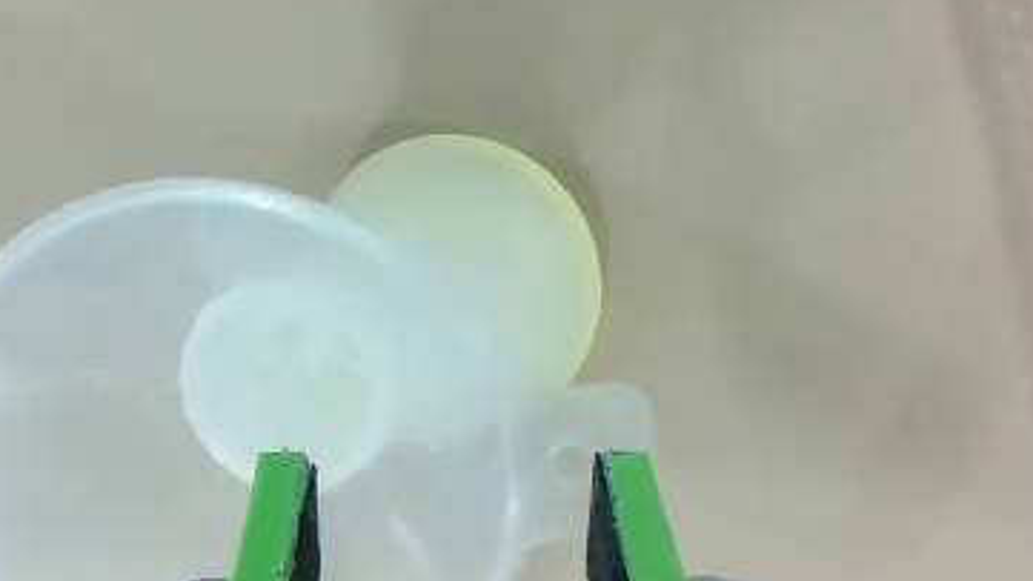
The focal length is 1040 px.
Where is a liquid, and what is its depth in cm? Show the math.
Position in the image: (519, 241)
Edge pixels: (393, 145), (596, 325)
Size in the image = √((596 − 393)² + (325 − 145)²) = 271 px
True size ≈ 9.1 cm
Depth = focal length × true size / size in the image = 1040 × 9.1 / 271 = 34.9 cm
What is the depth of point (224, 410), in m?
0.194
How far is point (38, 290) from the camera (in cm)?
15.1
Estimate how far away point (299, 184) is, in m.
0.380
